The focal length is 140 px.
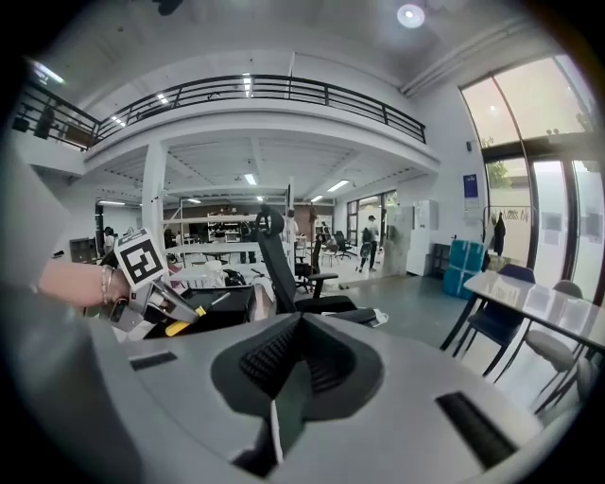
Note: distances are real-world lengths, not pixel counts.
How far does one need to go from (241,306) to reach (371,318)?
1.772 feet

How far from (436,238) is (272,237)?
3.669m

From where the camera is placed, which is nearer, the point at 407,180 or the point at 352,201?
the point at 407,180

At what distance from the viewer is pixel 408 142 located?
205.0 cm

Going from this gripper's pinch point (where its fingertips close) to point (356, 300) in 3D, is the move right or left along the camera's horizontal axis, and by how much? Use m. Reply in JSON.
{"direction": "right", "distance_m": 0.806}

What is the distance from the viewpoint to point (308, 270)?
2.602 metres

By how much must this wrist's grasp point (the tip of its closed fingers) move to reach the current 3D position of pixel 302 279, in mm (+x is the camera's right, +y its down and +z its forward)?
(-41, 747, 2933)

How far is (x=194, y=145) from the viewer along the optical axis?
1.986 m

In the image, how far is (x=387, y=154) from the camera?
2169mm

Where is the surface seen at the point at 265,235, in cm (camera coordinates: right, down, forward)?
(-18.1, -3.1, 62.8)

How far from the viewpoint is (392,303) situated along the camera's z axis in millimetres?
1813

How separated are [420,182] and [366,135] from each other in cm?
232.8

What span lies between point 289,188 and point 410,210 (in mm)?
3104

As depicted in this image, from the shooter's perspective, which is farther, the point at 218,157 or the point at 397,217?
the point at 397,217

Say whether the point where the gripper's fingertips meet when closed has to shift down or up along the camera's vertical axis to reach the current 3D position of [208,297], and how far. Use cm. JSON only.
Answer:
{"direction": "down", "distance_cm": 11.7}

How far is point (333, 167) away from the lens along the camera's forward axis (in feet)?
11.713

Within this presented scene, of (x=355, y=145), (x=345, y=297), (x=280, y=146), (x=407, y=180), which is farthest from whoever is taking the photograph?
(x=407, y=180)

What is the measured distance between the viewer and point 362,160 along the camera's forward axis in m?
3.037

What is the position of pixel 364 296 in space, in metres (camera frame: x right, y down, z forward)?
(0.970, 0.878, 2.146)

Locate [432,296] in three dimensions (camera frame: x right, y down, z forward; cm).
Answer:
(210.8, 88.8, 180.0)

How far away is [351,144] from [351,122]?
350 mm

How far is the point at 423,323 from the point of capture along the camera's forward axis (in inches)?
49.81

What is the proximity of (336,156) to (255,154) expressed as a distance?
1.771 meters

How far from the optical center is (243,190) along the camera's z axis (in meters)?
1.950

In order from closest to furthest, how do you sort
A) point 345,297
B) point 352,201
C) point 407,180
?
point 345,297
point 407,180
point 352,201

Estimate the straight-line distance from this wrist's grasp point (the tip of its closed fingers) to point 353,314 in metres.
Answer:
0.603
